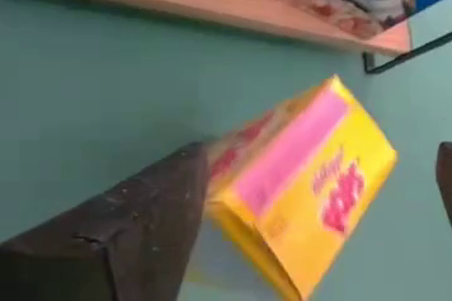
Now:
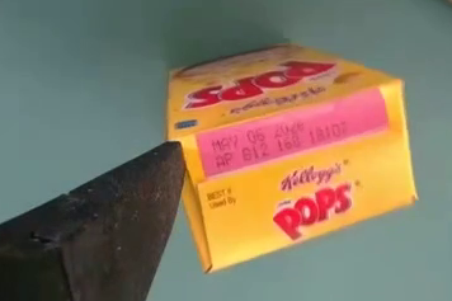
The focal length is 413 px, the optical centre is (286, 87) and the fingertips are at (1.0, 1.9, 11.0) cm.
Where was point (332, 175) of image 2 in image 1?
[340, 161]
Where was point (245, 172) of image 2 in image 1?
[283, 194]
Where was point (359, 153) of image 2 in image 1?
[345, 133]
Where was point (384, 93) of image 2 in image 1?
[331, 88]
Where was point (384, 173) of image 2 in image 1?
[368, 140]
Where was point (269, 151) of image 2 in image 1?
[290, 168]
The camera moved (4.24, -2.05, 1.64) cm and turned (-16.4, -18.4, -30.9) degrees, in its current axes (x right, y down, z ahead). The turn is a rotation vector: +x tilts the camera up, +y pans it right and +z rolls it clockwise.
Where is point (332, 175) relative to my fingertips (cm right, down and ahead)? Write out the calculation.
Match in image 1: (340, 161)
Lens distortion: small
With the camera's turn undone = (340, 161) rotated by (16.4, 18.4, 30.9) degrees = (459, 103)
Shift in x = 459 - 332 = 127 px
Pixels from centre = 459 - 286 = 173 px
Depth = (focal length * move right - pixels from centre * move ahead) / shift = (413 * 4.24 - 173 * 1.64) / 127 = (1751.12 - 283.72) / 127 = 1467.4 / 127 = 11.6 cm
Right of the camera = (x - centre x) * depth / focal length = (332 - 286) * 11.6 / 413 = 1.3 cm
Down from the camera = (y - centre y) * depth / focal length = (175 - 87) * 11.6 / 413 = 2.5 cm
Offset = (right, down, depth) - fingertips = (1.3, 2.5, 11.6) - (1.0, 1.9, 11.0) = (0.3, 0.6, 0.6) cm
Would closing now pinch that exact spot? yes
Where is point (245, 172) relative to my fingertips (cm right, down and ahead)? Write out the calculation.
Match in image 1: (283, 194)
Lens distortion: small
With the camera's turn undone = (283, 194) rotated by (16.4, 18.4, 30.9) degrees = (388, 98)
Shift in x = 388 - 245 = 143 px
Pixels from centre = 388 - 286 = 102 px
Depth = (focal length * move right - pixels from centre * move ahead) / shift = (413 * 4.24 - 102 * 1.64) / 143 = (1751.12 - 167.28) / 143 = 1583.84 / 143 = 11.1 cm
Right of the camera = (x - centre x) * depth / focal length = (245 - 286) * 11.1 / 413 = -1.1 cm
Down from the camera = (y - centre y) * depth / focal length = (172 - 87) * 11.1 / 413 = 2.3 cm
Offset = (right, down, depth) - fingertips = (-1.1, 2.3, 11.1) - (1.0, 1.9, 11.0) = (-2.1, 0.4, 0.1) cm
Would closing now pinch that exact spot? maybe
